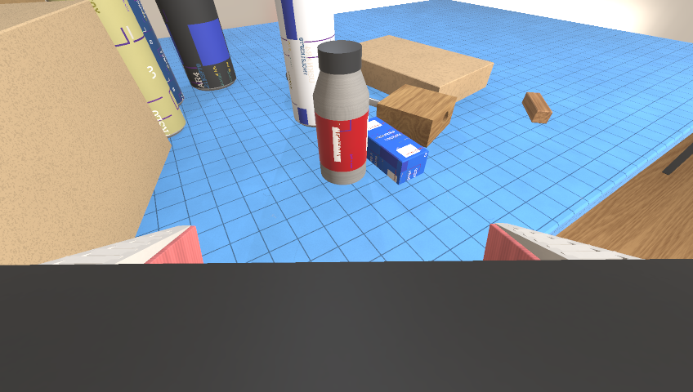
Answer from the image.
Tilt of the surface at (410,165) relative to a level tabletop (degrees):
90
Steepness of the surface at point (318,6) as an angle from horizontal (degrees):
90
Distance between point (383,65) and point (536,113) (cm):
19.3
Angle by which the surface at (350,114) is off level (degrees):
90
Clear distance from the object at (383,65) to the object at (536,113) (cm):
5.7
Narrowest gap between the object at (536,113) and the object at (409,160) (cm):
17.0
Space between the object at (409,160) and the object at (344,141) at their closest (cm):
0.7
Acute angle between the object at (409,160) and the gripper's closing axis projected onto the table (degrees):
58
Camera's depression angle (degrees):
45
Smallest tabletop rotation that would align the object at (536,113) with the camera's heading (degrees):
14
